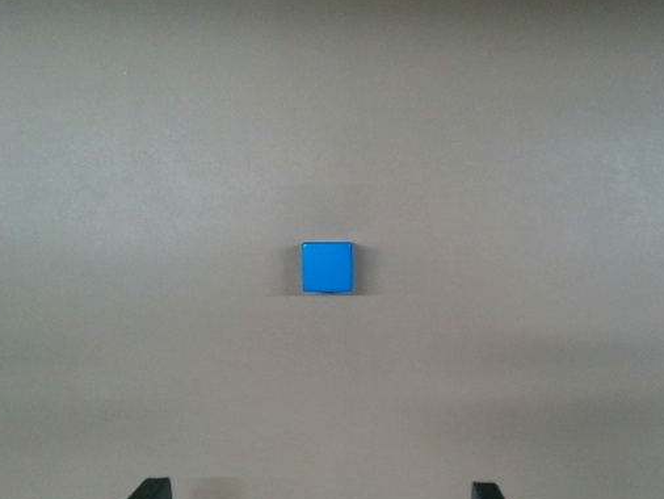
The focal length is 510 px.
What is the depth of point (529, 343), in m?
0.570
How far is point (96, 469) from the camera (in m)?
0.596
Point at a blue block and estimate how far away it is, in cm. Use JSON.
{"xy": [326, 260], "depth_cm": 50.9}
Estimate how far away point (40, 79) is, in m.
0.534
